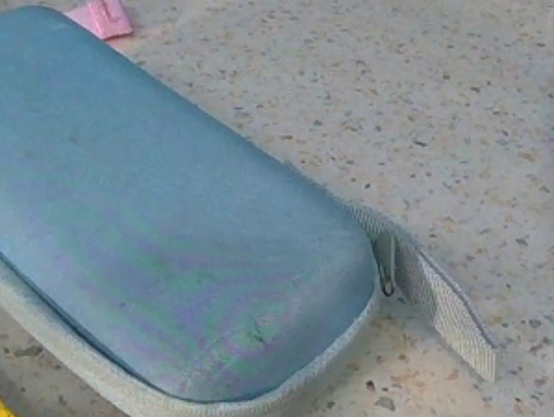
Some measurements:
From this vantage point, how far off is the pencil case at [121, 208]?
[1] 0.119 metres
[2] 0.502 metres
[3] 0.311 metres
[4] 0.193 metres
[4] 0.193 metres
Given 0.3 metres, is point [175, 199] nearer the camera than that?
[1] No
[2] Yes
[2] Yes
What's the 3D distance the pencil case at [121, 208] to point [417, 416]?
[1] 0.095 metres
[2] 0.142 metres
[1] 0.095 metres
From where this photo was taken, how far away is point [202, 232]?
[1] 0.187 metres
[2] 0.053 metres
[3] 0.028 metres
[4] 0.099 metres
[1] 0.187 metres
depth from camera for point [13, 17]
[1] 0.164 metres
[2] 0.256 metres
[2] 0.256 metres
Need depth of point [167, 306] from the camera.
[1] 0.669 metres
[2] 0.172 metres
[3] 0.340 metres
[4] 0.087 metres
[2] 0.172 metres
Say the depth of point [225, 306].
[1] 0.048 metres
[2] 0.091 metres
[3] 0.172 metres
[3] 0.172 metres
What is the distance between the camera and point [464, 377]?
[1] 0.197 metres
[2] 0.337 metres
[1] 0.197 metres
